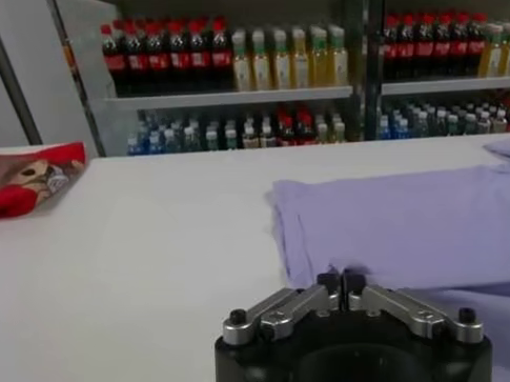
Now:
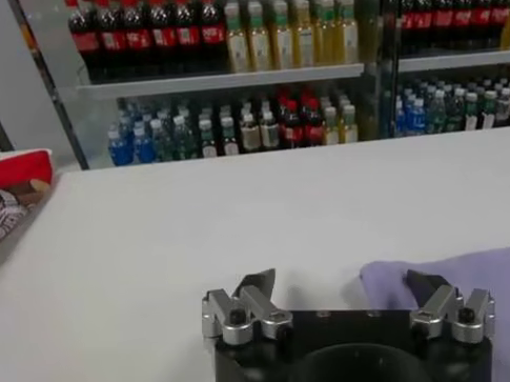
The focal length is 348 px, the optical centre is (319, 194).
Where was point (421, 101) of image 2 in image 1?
[405, 121]
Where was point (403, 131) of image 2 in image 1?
hidden
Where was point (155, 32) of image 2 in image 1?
[172, 55]
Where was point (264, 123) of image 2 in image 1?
[263, 136]
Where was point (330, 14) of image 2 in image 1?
[323, 43]
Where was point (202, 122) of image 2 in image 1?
[209, 133]
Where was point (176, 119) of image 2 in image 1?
[186, 130]
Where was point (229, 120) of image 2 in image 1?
[233, 132]
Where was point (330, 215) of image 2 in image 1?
[272, 188]
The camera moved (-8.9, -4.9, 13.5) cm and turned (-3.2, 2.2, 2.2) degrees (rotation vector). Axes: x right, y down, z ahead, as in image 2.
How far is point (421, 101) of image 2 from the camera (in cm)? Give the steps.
In image 1: (405, 121)
Lens distortion: small
Corrected for the turn = (405, 121) rotated by (3.2, -2.2, -2.2) degrees = (389, 98)
Disparity in x = 389 - 421 = -32 px
Pixels from centre = 389 - 319 = 70 px
Depth = (focal length · move right - pixels from centre · move ahead) / disparity = (348 · (-8.9) - 70 · 13.5) / (-32) = (-3097.2 - 945) / (-32) = -4042.2 / (-32) = 126.3 cm
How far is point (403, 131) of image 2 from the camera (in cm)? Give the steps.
In image 1: hidden, so can't triangulate
Depth ≈ 130.6 cm
